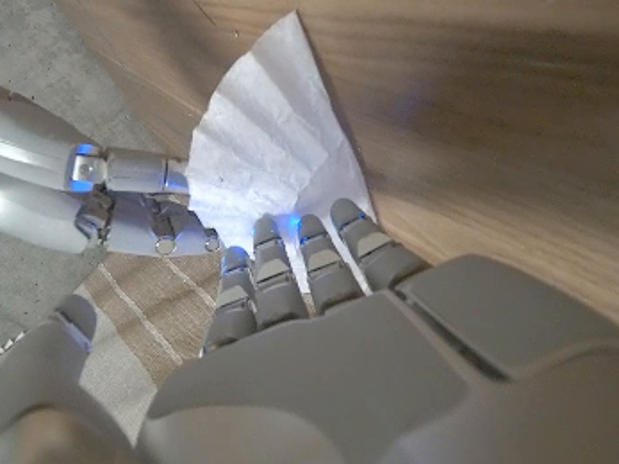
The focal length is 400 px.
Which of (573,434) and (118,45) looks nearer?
(573,434)

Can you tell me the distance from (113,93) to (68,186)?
0.644 metres

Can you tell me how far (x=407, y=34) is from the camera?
0.434 feet

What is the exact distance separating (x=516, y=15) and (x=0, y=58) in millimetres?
763

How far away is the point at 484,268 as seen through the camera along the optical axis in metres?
0.076

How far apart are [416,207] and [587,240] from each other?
7.6 cm

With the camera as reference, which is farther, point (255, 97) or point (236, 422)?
point (255, 97)

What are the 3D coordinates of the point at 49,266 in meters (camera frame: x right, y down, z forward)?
(-0.582, 0.071, 0.821)

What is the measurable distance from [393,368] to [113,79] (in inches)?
31.07

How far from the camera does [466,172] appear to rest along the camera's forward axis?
15.7cm

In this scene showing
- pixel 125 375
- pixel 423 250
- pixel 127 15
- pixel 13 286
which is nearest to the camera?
pixel 423 250

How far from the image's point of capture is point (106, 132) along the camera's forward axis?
751 millimetres

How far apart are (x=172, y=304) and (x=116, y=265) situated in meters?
0.215

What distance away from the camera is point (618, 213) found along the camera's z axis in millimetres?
122

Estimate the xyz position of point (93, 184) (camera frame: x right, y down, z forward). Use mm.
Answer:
(-109, -22, 188)

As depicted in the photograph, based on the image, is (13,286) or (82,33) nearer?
(82,33)

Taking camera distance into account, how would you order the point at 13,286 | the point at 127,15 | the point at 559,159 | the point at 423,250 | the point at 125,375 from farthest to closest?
the point at 13,286
the point at 125,375
the point at 127,15
the point at 423,250
the point at 559,159

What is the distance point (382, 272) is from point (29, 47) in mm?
754

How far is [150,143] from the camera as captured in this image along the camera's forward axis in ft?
2.709

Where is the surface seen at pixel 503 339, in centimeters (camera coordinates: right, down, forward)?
(2.8, 1.4, 6.3)

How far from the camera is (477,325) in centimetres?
6.6

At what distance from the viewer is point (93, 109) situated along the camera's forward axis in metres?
0.714

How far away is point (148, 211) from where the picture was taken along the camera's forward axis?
240 millimetres
